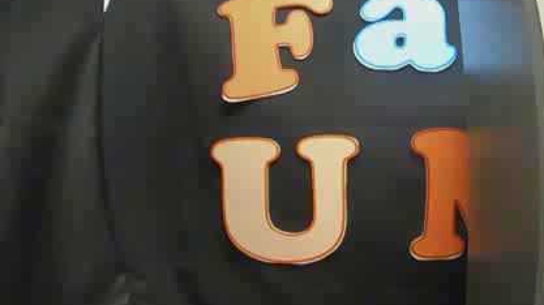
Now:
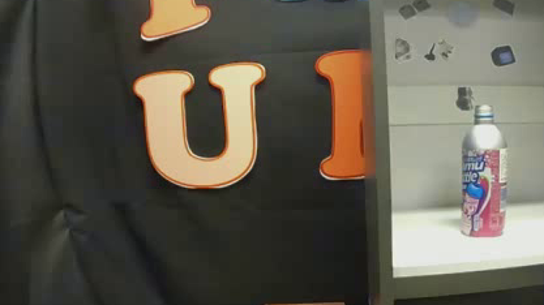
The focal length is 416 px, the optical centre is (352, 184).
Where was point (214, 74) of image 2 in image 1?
[303, 145]
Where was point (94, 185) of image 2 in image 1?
[160, 250]
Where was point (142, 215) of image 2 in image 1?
[209, 284]
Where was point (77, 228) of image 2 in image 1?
[138, 294]
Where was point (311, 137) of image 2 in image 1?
[402, 216]
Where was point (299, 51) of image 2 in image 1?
[392, 125]
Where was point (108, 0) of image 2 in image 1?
[183, 52]
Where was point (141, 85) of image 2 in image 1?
[220, 150]
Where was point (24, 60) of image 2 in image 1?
[87, 108]
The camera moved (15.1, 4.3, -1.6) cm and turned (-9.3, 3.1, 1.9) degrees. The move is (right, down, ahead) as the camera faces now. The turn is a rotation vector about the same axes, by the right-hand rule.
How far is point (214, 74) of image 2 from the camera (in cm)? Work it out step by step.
Match in image 1: (303, 145)
Lens distortion: too large to triangulate
Depth by eye ≈ 87.3 cm
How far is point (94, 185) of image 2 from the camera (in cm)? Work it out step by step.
Match in image 1: (160, 250)
Lens distortion: too large to triangulate
Depth by eye ≈ 89.6 cm
